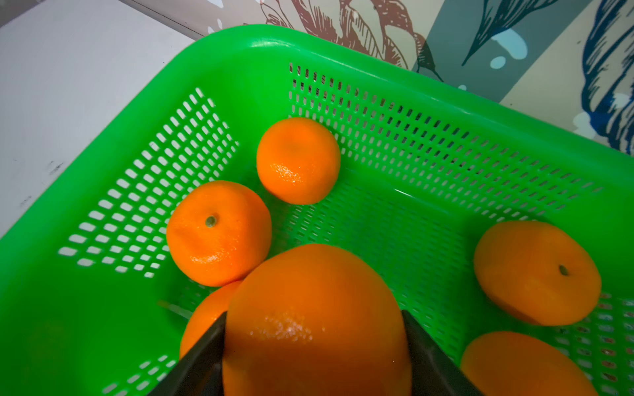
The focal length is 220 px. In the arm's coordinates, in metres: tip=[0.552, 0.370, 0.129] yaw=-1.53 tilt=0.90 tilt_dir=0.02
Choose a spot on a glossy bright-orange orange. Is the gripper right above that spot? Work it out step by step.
Glossy bright-orange orange: at (314, 291)
Spot straight below the gripper: (316, 322)
Gap right in the picture ≈ -0.003 m
Gap up in the picture ≈ 0.010 m
Picture right, in the arm's axes = (cos(yaw), sin(yaw)) = (cos(-1.53), sin(-1.53)) = (0.041, -0.999)
Picture up, in the arm's axes = (-sin(yaw), cos(yaw)) = (0.999, 0.041)
Move = gap right * picture right + gap up * picture up = -0.003 * (0.041, -0.999) + 0.010 * (0.999, 0.041) = (0.010, 0.003) m
Goal = tip + move = (0.552, 0.370) + (0.010, 0.003) = (0.562, 0.373) m
Length of the move = sqrt(0.010^2 + 0.003^2) = 0.010 m
Lined up (within 0.02 m)? 0.010 < 0.02, so yes
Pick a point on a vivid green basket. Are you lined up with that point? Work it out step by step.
Vivid green basket: at (342, 65)
Spot straight below the gripper: (316, 322)
Gap right in the picture ≈ 0.019 m
Gap up in the picture ≈ 0.161 m
Picture right, in the arm's axes = (cos(yaw), sin(yaw)) = (cos(-1.53), sin(-1.53)) = (0.041, -0.999)
Picture up, in the arm's axes = (-sin(yaw), cos(yaw)) = (0.999, 0.041)
Move = gap right * picture right + gap up * picture up = 0.019 * (0.041, -0.999) + 0.161 * (0.999, 0.041) = (0.162, -0.012) m
Goal = tip + move = (0.552, 0.370) + (0.162, -0.012) = (0.714, 0.358) m
Length of the move = sqrt(0.162^2 + (-0.012)^2) = 0.162 m
Lined up (within 0.02 m)? 0.162 >= 0.02, so no
